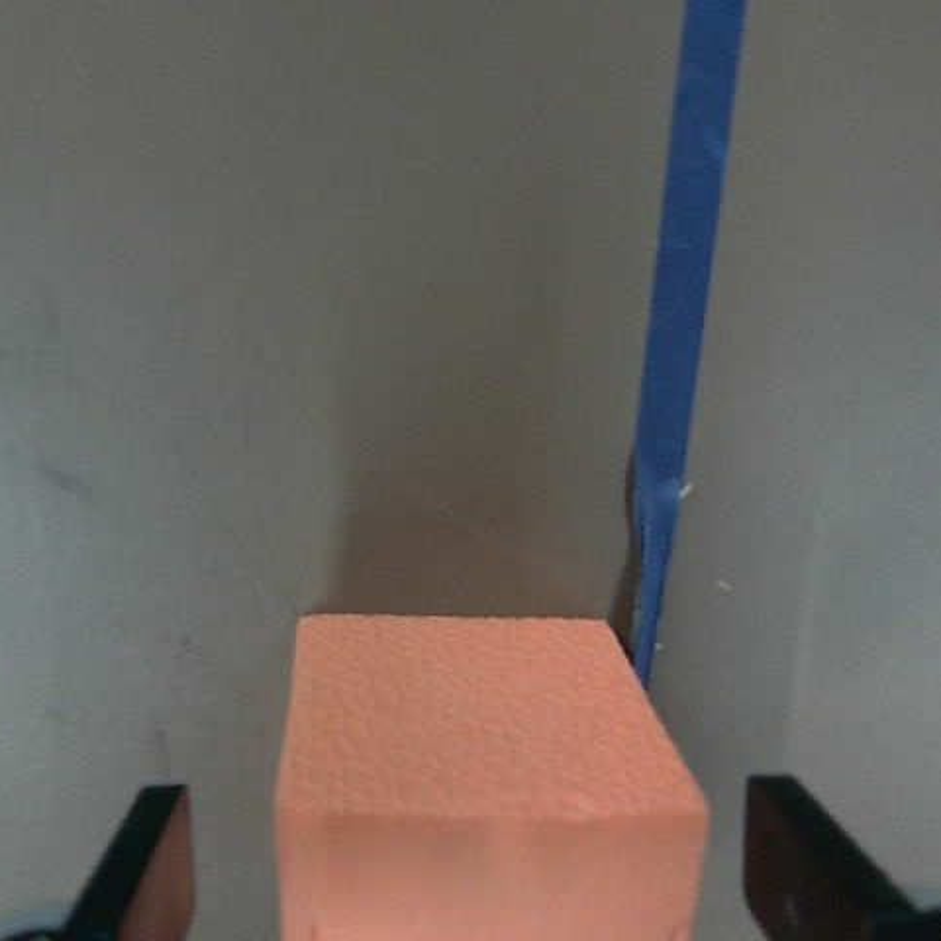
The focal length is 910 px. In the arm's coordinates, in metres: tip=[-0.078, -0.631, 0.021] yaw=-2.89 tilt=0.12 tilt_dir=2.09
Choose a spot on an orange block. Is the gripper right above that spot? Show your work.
Orange block: at (483, 783)
Going straight down, the gripper lands at: (450, 734)
Offset right in the picture ≈ 0.000 m
Offset up in the picture ≈ 0.022 m, ignoring height (the point only appears below the landing spot because of the viewpoint)
Picture right, in the arm's axes = (cos(yaw), sin(yaw)) = (cos(-2.89), sin(-2.89)) = (-0.969, -0.249)
Picture up, in the arm's axes = (-sin(yaw), cos(yaw)) = (0.249, -0.969)
Move = offset right × picture right + offset up × picture up = 0.000 × (-0.969, -0.249) + 0.022 × (0.249, -0.969) = (0.005, -0.021) m
Target = tip + move = (-0.078, -0.631) + (0.005, -0.021) = (-0.073, -0.652) m
Length of the move = √(0.005² + (-0.021)²) = 0.022 m
Lined up (within 0.02 m)? 0.022 ≥ 0.02, so no
